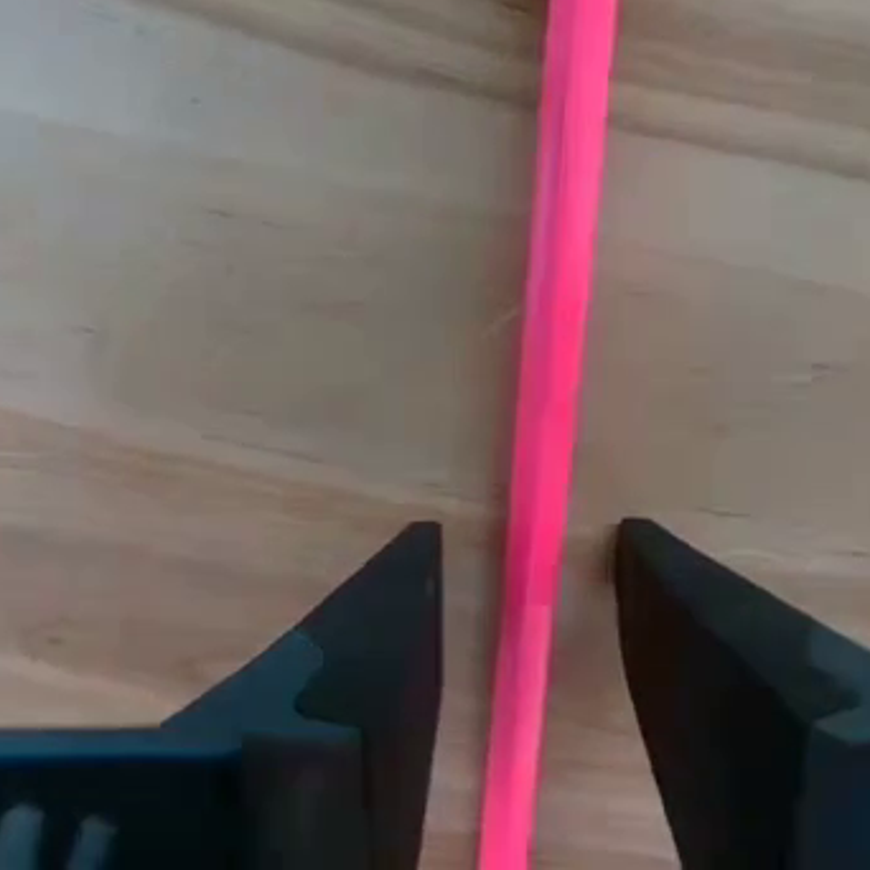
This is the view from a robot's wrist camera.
Query: Please estimate the fingertips' distance from the long pink stick @ (555, 377). (Unit: centimeters) Leave out the unit.
Result: 2.7
